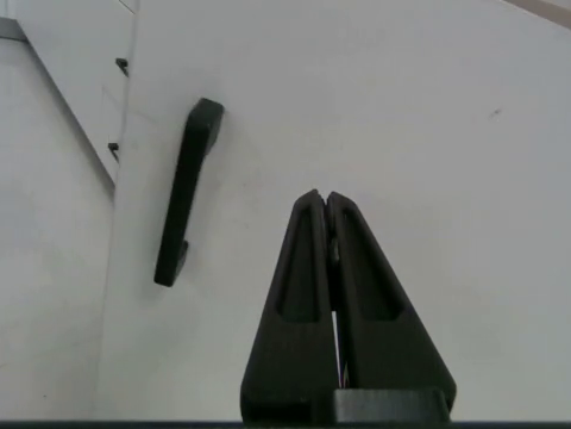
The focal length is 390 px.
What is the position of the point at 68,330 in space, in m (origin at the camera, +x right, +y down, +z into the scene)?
(-0.423, 0.227, 0.767)

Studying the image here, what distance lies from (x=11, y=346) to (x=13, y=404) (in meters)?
0.12

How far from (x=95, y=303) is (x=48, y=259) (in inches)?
6.62

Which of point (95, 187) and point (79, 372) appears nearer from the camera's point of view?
point (79, 372)

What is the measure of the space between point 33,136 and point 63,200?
0.996ft

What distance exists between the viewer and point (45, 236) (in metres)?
0.93

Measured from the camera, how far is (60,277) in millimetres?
860

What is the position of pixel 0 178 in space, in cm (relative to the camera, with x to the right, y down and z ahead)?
(-74.6, -9.5, 103.2)

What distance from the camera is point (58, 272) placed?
0.87 meters

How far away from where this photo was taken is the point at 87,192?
3.581 ft

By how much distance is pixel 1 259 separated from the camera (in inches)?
33.56

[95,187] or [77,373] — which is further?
[95,187]

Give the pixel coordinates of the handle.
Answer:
[187, 190]

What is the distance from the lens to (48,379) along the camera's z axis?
2.251 feet

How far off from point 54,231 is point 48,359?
1.152ft

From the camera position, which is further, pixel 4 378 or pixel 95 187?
pixel 95 187

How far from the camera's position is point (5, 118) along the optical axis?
1208 millimetres

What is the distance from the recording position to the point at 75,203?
3.422 ft
